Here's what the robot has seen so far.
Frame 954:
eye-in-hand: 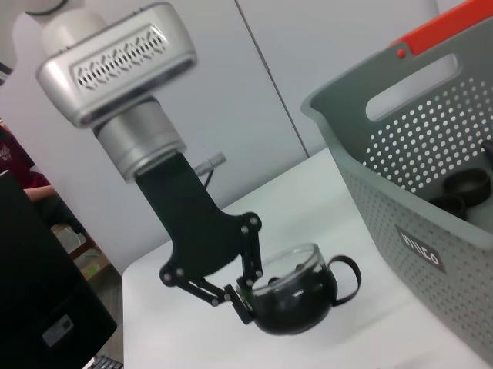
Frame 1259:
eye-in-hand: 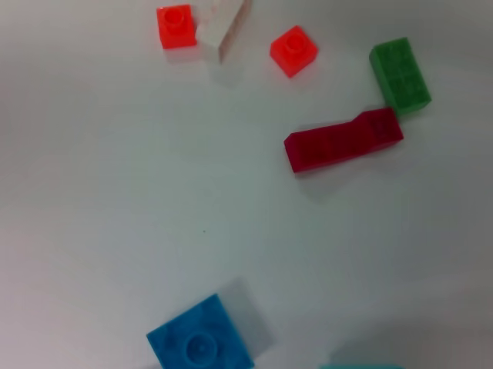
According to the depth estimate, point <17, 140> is 204 mm from the camera.
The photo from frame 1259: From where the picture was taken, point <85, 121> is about 206 mm away.
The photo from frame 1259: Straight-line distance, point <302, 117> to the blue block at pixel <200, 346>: 106 mm.
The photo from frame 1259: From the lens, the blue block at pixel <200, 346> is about 177 mm away.
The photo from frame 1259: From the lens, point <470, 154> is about 206 mm away.
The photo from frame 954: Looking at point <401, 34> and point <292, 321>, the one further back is point <401, 34>.
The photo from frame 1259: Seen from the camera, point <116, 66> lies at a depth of 212 mm.
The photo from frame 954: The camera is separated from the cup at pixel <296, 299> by 364 mm.
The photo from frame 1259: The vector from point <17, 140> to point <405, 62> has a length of 171 mm.
